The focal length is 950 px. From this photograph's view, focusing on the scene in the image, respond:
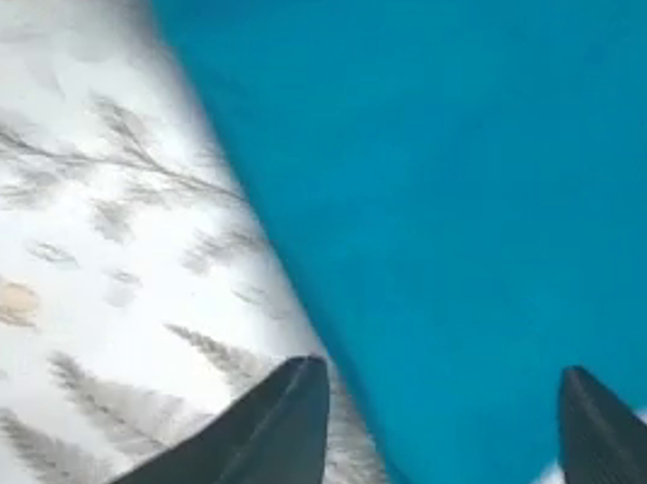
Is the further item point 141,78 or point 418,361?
point 418,361

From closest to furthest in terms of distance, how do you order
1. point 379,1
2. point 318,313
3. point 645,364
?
point 379,1
point 318,313
point 645,364

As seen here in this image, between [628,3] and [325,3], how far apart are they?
0.258 feet

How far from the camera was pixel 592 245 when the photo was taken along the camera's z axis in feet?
0.833

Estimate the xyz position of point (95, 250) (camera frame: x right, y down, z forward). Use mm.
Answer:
(-55, 2, 241)

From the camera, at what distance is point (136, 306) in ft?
0.816

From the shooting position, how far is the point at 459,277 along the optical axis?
9.74 inches

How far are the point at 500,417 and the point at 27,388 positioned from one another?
0.124 m

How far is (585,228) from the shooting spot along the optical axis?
25.1cm

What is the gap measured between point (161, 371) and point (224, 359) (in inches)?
0.65

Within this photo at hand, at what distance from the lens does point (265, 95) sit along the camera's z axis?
0.222 meters

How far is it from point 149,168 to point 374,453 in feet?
0.359

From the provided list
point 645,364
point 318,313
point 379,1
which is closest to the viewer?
point 379,1

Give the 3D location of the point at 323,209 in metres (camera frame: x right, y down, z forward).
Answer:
(0.001, -0.008, 0.235)

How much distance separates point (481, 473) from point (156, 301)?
0.332 feet

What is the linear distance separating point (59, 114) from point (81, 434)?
8.4cm

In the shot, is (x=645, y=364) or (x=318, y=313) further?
(x=645, y=364)

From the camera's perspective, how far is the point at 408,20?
0.222 meters

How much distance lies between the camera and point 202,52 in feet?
0.707

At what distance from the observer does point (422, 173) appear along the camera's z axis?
9.21 inches

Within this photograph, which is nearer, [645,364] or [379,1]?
[379,1]

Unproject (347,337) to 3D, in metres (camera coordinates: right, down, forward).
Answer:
(0.007, 0.025, 0.247)

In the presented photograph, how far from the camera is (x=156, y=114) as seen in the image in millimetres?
235
